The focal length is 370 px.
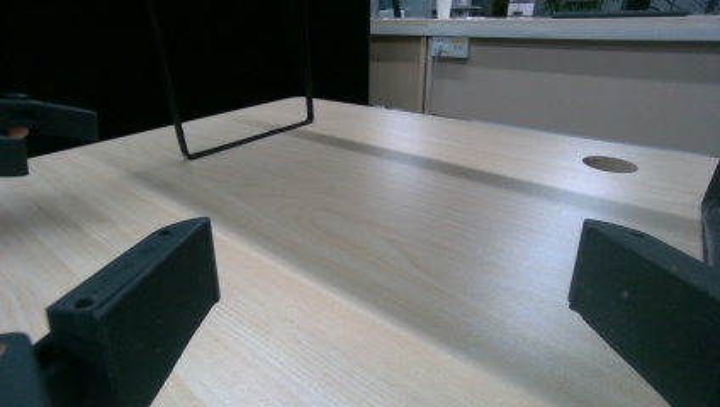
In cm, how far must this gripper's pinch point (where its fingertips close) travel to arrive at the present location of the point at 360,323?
11.9

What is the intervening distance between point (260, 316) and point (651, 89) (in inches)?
62.56

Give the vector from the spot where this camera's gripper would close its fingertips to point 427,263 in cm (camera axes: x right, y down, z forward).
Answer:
(4.0, 3.6, 15.2)

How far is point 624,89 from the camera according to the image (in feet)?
4.351

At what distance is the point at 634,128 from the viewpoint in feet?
4.428

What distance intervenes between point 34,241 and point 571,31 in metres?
1.579

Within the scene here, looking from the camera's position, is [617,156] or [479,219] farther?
[617,156]

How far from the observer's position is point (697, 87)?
1.216 metres

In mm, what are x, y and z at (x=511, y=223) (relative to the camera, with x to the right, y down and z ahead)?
(130, 17, 315)

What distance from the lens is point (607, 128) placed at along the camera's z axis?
1400 millimetres

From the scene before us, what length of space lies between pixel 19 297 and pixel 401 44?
5.587ft

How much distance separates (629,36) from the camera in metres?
1.238

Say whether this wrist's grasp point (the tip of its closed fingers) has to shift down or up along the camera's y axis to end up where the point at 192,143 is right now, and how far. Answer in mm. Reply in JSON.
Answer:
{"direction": "up", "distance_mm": 88}

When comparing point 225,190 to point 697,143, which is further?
point 697,143

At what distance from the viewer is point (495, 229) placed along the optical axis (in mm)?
305

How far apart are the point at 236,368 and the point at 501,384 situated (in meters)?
0.131

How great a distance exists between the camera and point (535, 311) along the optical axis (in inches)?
8.71

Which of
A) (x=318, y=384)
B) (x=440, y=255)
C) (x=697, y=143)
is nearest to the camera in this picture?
(x=318, y=384)

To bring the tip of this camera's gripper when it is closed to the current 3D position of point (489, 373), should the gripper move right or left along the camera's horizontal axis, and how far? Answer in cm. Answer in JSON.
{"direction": "right", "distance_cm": 5.6}

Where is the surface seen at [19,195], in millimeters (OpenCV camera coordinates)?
(-330, -8, 357)

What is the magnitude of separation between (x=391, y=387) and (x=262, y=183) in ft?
0.868

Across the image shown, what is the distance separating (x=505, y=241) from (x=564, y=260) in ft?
0.141

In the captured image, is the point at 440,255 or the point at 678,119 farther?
the point at 678,119

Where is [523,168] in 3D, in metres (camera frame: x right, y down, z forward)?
(0.191, -0.040, 0.427)

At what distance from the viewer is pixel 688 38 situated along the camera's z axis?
116.6 cm

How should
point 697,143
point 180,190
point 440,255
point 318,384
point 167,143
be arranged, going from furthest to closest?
1. point 697,143
2. point 167,143
3. point 180,190
4. point 440,255
5. point 318,384

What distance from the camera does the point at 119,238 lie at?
290 mm
